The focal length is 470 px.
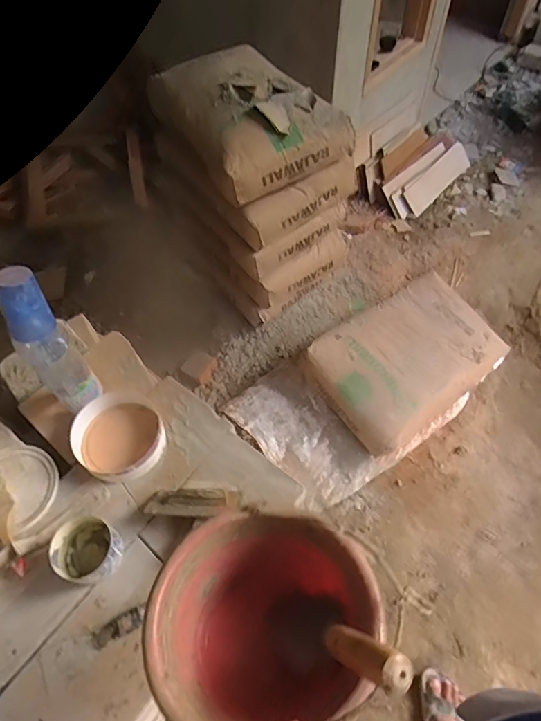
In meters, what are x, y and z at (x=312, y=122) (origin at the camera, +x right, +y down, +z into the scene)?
(0.110, -0.627, 1.236)

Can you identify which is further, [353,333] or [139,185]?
[139,185]

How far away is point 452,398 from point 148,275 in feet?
4.19

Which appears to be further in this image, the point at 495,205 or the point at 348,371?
the point at 495,205

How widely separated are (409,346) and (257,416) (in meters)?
0.51

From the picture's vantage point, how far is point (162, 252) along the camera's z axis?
1935 millimetres

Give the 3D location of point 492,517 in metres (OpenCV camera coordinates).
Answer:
(0.661, 0.468, 1.391)

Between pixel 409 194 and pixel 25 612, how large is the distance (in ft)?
7.93

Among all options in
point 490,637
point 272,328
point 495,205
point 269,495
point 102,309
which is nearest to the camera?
point 269,495

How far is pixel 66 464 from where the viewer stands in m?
0.99

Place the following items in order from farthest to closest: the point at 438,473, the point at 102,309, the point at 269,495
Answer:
the point at 102,309 > the point at 438,473 > the point at 269,495

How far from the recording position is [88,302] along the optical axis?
200.4 centimetres

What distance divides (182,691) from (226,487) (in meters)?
0.47

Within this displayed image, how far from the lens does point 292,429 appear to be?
1425mm

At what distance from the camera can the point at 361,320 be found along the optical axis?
1.45 m

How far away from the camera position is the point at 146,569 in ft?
2.86

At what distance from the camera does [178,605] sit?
1.860 ft

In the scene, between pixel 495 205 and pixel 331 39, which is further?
pixel 495 205

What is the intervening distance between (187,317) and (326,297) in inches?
21.47

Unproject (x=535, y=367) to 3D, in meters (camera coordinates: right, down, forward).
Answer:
(0.940, 0.026, 1.660)

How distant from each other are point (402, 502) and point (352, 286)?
884 mm

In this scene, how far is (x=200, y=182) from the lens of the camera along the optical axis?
1.37m

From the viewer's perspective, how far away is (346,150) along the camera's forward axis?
1287 mm
